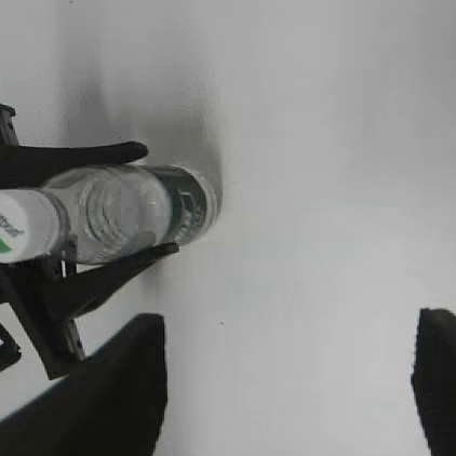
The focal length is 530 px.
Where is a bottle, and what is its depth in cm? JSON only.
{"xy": [95, 215], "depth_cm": 26.8}
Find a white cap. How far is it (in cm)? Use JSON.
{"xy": [16, 222], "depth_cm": 22.4}
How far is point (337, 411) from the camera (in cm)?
38.3
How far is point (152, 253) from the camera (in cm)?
29.4
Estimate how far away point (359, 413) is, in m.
0.379
